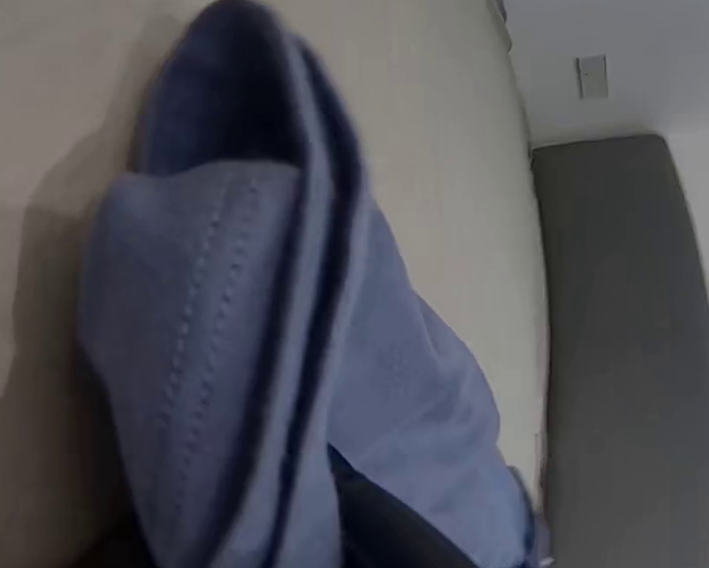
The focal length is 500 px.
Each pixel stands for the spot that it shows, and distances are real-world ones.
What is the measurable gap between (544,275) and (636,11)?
0.817 meters

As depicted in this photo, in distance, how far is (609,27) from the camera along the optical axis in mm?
1245

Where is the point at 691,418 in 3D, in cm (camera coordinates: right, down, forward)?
(85.0, 35.1, 107.1)

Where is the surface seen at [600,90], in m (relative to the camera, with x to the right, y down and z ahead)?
(0.823, -0.598, 1.449)

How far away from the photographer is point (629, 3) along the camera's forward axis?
3.798ft

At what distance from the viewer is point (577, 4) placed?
120.5 centimetres

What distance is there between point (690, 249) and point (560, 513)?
0.810 metres

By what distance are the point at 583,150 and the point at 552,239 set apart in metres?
0.377

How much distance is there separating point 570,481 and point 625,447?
0.159 metres

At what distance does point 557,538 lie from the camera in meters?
1.063

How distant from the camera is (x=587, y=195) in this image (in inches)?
58.94

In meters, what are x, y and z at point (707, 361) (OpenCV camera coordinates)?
(0.927, 0.221, 1.118)

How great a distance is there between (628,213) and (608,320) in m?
0.362

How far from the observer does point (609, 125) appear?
1.567 m

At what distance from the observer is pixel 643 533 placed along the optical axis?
0.987 meters

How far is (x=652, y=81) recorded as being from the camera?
1.374 metres

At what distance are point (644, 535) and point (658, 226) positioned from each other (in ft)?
2.816

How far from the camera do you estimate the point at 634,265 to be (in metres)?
1.327
